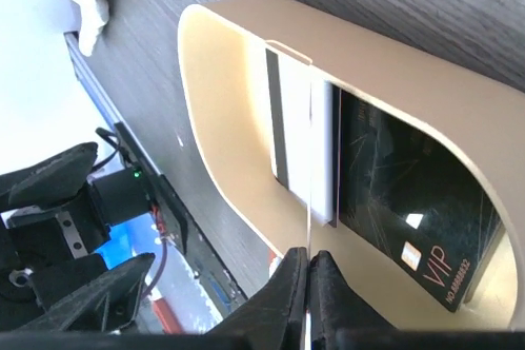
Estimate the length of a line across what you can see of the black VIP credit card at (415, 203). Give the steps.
Physical size: about 7.1 cm
Endpoints: (340, 143), (484, 258)
Size in pixels = sqrt((484 - 340)^2 + (258 - 143)^2) = 184 px
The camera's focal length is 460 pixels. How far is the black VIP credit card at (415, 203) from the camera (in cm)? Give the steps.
Depth = focal length * physical size / size in pixels = 460 * 7.1 / 184 = 17.8 cm
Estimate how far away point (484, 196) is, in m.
0.136
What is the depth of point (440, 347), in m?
0.034
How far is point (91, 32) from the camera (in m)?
0.470
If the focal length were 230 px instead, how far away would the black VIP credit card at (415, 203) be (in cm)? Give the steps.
Depth = focal length * physical size / size in pixels = 230 * 7.1 / 184 = 8.9 cm
